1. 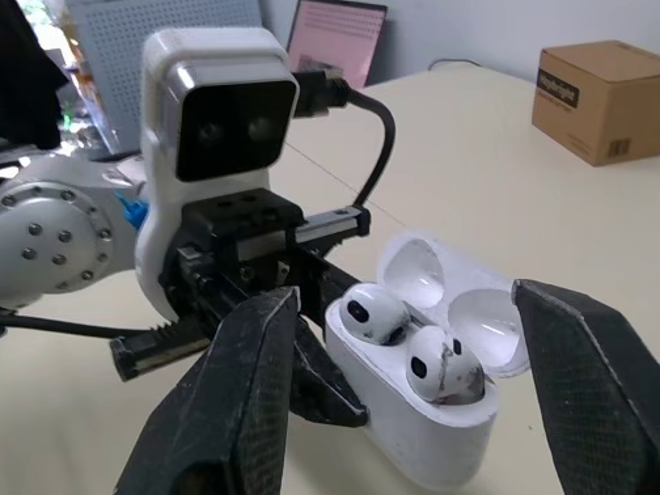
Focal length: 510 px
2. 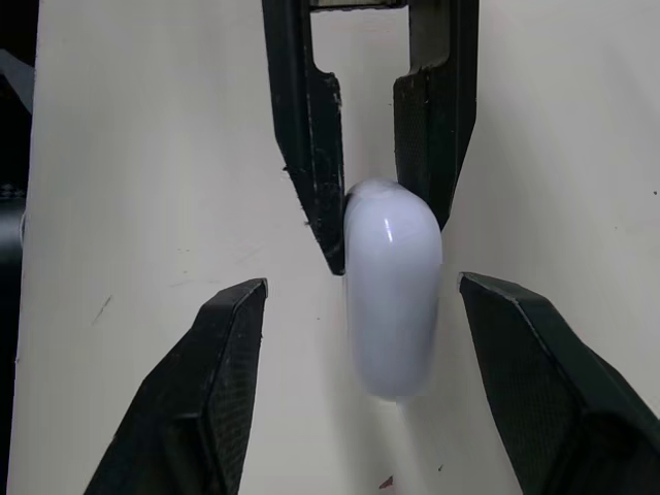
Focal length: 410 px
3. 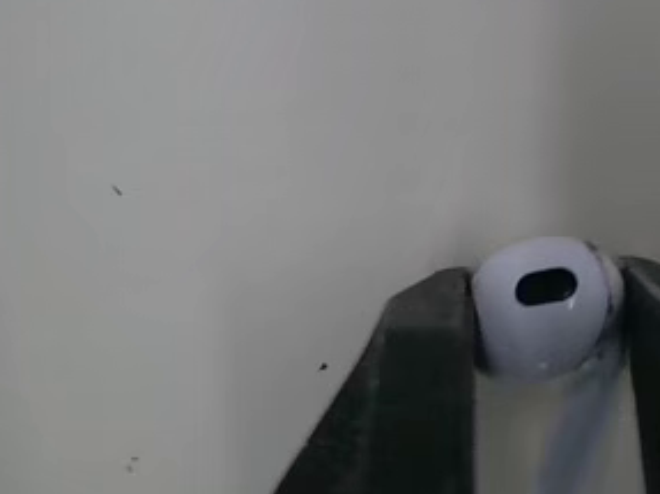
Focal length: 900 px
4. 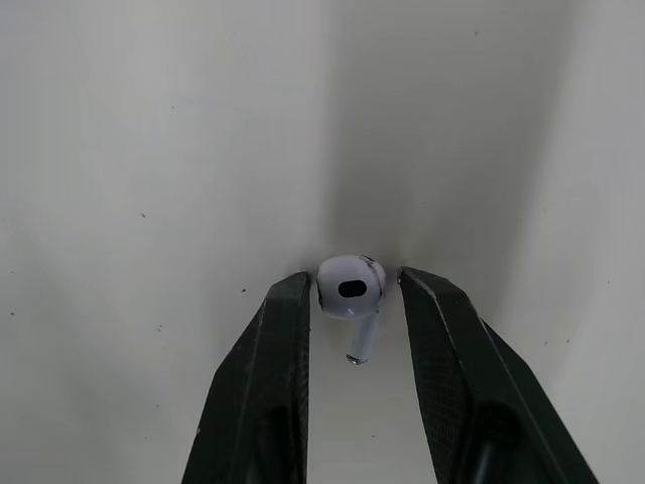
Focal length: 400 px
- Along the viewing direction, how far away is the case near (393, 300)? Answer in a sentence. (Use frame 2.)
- The case near (393, 300) has a depth from the camera of 9 cm.
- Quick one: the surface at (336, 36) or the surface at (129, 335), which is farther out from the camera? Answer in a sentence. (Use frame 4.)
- Of the surface at (129, 335) and the surface at (336, 36), the one sitting further away is the surface at (129, 335).
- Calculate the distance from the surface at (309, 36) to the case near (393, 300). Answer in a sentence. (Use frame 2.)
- The distance of the surface at (309, 36) from the case near (393, 300) is about 6 cm.
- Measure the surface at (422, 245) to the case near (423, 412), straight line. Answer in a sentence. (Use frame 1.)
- The distance from the surface at (422, 245) to the case near (423, 412) is 7 cm.
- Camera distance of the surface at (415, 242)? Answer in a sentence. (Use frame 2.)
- The z-distance from the camera to the surface at (415, 242) is 8 cm.
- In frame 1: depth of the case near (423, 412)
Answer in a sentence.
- The camera sees the case near (423, 412) at a depth of 11 cm.
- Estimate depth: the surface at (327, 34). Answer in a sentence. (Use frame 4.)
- Looking through the camera, the surface at (327, 34) is about 8 cm away.
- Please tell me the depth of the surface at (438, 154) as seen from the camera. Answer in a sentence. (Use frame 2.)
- The camera sees the surface at (438, 154) at a depth of 9 cm.
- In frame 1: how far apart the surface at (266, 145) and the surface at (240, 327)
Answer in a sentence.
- The Euclidean distance from the surface at (266, 145) to the surface at (240, 327) measures 12 cm.
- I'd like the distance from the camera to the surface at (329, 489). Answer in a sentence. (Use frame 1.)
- The distance from the camera to the surface at (329, 489) is 26 cm.
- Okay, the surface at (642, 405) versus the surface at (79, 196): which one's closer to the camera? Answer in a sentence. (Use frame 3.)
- In the comparison between the surface at (642, 405) and the surface at (79, 196), the closer to the camera is the surface at (642, 405).
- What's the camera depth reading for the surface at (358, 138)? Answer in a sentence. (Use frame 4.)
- The surface at (358, 138) has a depth from the camera of 9 cm.
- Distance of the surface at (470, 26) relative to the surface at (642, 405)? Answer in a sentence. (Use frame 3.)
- distance from the surface at (642, 405) to the surface at (470, 26) is roughly 4 cm
